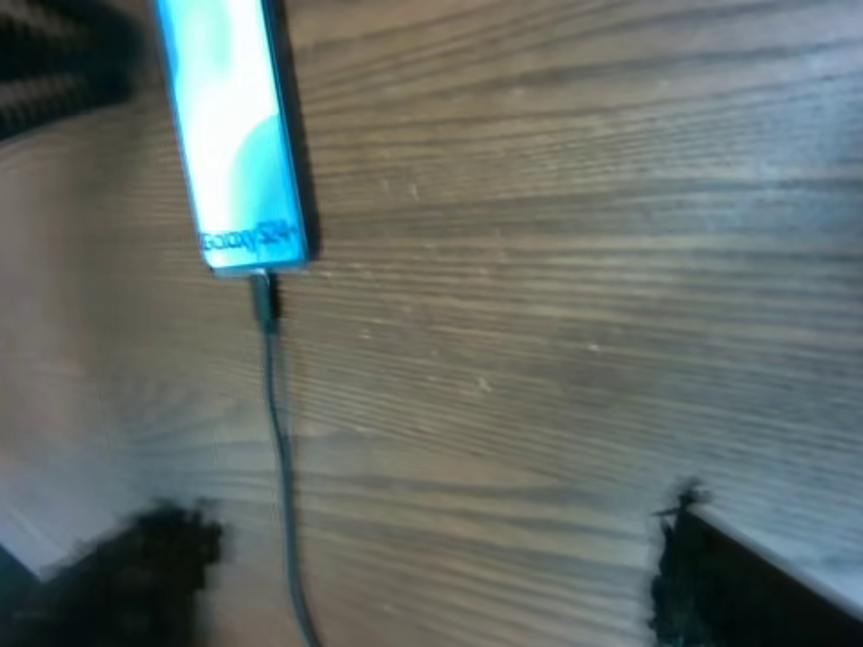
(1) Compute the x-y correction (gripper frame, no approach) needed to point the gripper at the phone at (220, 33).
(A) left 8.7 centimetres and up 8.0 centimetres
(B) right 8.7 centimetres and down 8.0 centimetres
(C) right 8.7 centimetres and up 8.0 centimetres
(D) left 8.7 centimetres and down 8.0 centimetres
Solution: A
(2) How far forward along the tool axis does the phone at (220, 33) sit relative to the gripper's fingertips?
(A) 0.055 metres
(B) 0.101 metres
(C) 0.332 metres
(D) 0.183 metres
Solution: D
